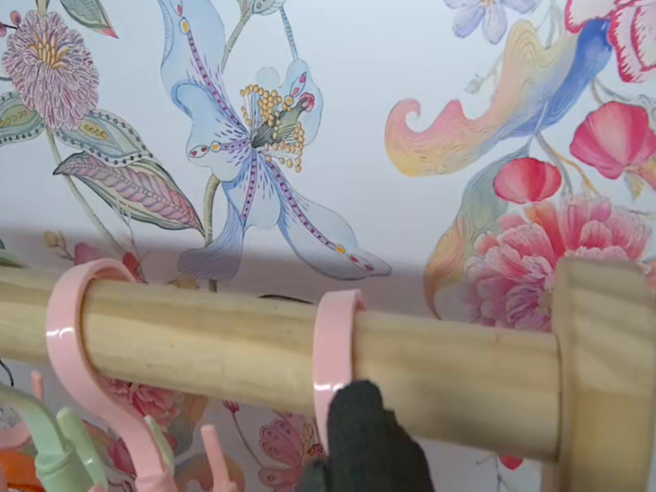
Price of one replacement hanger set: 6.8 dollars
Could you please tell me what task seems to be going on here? Handling hooks on a rail
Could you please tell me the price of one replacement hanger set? 6.8 dollars
how far is it the spot at (239, 30) to the spot seen at (335, 333)
A rough figure will do. 0.30 meters
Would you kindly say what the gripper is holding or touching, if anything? The dark fingertip appears to be touching the pink hook nearest the right end of the wooden rod.
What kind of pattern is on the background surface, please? A colourful floral pattern
